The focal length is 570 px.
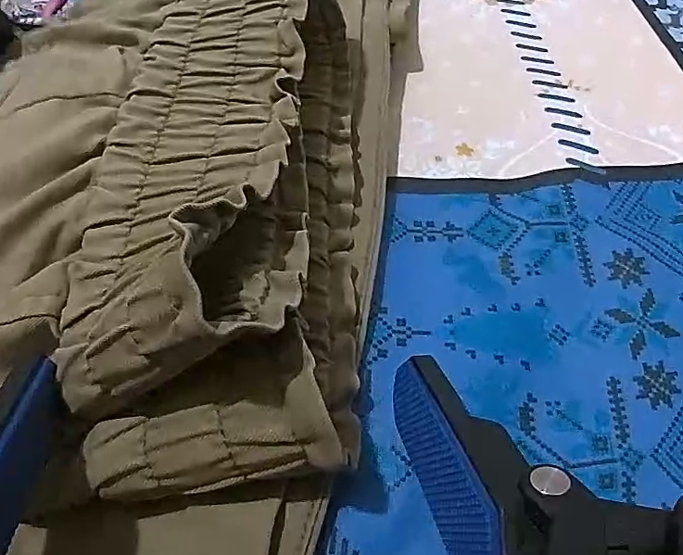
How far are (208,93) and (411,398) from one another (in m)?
0.10

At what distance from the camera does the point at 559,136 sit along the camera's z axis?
194 mm

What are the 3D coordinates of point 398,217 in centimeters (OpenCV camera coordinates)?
(1.8, -1.9, 17.9)

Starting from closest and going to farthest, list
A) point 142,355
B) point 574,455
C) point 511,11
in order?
point 142,355 → point 574,455 → point 511,11

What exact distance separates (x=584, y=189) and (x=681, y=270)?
1.70 inches

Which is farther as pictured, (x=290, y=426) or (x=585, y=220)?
(x=585, y=220)

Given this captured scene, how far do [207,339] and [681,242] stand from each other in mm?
145

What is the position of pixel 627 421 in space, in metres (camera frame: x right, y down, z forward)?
(0.074, 0.037, 0.131)

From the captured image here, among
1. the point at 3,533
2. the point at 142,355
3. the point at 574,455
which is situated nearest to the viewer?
the point at 3,533

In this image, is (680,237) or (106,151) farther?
(680,237)

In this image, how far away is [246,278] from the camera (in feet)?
0.41

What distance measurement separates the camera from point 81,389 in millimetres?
106

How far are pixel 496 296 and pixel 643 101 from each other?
113 mm

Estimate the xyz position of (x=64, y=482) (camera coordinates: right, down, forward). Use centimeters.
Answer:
(-5.4, 4.4, 10.2)

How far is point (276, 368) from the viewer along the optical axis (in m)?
0.12

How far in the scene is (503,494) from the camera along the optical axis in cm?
7.7

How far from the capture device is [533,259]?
0.16 metres

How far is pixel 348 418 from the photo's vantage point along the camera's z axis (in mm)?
127

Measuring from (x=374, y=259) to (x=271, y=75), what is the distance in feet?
0.20

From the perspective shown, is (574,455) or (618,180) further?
(618,180)

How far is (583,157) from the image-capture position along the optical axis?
0.19 m

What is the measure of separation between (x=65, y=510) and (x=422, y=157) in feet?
0.51

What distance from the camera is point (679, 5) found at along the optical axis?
22.5 cm
